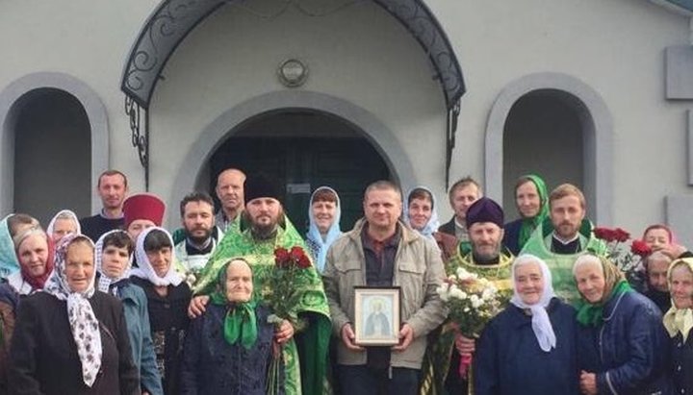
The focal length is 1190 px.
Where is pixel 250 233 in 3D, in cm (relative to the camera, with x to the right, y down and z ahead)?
(-57, 21, 713)

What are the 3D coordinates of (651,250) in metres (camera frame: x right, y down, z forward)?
(1.99, 0.35, 7.77)

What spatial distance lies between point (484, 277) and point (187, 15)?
16.5 ft

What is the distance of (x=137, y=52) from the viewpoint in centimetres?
1070

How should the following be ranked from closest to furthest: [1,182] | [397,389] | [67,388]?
1. [67,388]
2. [397,389]
3. [1,182]

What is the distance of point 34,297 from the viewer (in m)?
5.92

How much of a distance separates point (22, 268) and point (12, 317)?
1.06 feet

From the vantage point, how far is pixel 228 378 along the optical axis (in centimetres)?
657

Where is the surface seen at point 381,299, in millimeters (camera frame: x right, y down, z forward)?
(201, 584, 6809)

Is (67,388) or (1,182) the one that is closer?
(67,388)

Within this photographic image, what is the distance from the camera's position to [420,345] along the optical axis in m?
6.99

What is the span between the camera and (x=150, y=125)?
11.4 metres

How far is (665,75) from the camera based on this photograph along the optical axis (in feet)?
36.8

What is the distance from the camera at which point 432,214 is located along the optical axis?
8.45 metres

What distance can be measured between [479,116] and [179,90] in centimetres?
290

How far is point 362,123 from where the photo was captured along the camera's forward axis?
1151 cm

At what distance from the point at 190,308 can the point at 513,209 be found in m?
6.05

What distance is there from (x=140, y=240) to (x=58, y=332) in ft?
3.58

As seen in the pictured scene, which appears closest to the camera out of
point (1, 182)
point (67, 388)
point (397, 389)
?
point (67, 388)

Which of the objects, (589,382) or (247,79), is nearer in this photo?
(589,382)

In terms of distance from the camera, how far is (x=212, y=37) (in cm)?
1154

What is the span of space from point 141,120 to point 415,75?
2.67 m

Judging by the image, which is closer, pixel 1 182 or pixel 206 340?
pixel 206 340
